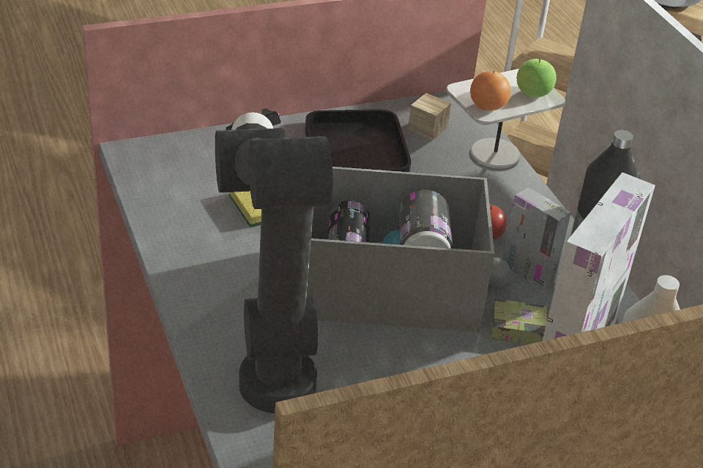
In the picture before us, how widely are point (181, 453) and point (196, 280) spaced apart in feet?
3.15

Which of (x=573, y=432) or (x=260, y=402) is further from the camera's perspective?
(x=260, y=402)

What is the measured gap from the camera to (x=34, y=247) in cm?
340.5

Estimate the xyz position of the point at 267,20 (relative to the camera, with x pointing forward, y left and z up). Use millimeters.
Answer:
(2278, 160, 409)

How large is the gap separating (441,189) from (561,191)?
2.770 feet

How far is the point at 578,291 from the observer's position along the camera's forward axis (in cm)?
171.2

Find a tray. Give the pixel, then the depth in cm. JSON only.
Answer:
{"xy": [362, 138], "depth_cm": 238.3}

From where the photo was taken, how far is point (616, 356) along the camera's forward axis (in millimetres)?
1421

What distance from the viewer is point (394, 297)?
1933 millimetres

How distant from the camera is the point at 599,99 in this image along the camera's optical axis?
258.0cm

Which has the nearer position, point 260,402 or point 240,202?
point 260,402

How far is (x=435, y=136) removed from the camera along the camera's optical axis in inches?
94.64

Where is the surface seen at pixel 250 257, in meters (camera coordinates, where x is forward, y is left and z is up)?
(2.081, 0.175, -0.041)

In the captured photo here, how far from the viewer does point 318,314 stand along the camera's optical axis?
1962 millimetres

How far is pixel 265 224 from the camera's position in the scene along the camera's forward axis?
5.253 feet

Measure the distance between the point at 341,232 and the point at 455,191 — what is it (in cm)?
22.0

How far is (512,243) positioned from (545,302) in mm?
116

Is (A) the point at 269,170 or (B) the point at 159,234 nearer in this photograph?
(A) the point at 269,170
